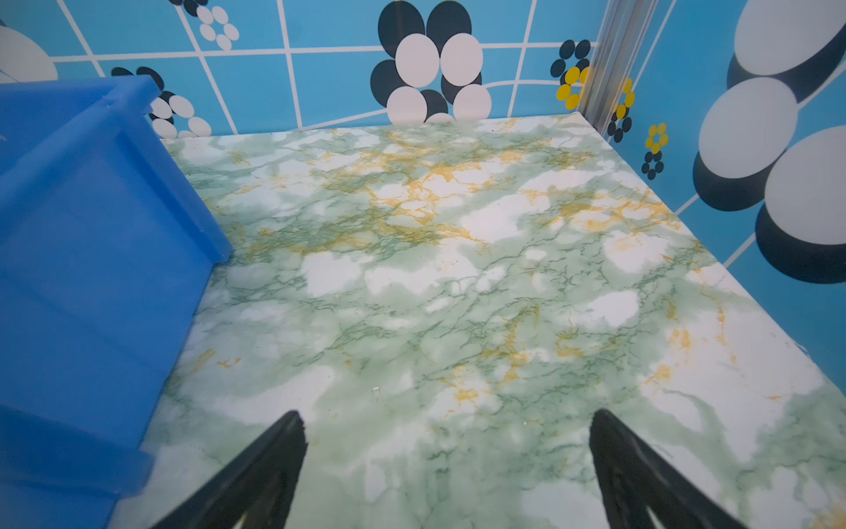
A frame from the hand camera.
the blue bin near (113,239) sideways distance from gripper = left 159 mm
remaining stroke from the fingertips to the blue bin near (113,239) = 73 mm
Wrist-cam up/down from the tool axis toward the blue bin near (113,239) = up
